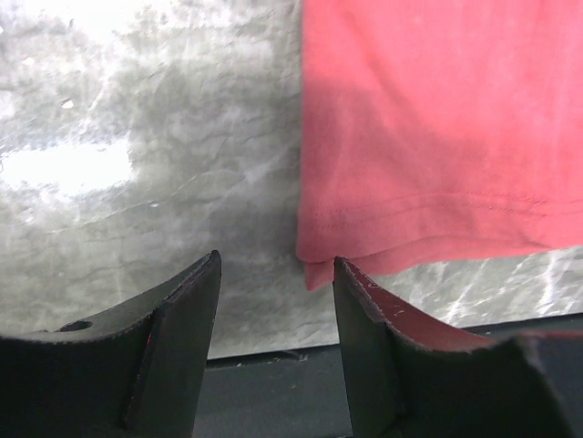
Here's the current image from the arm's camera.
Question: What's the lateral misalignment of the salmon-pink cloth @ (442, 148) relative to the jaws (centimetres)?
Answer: 7.2 cm to the right, roughly.

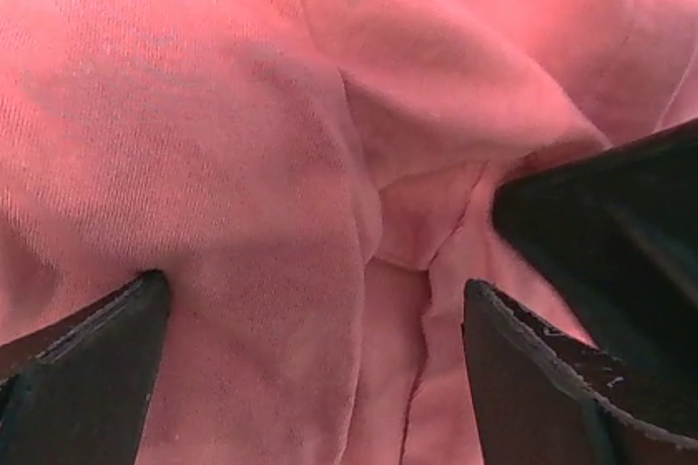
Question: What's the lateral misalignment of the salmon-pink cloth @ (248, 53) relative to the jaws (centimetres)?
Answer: 1.3 cm to the left, roughly.

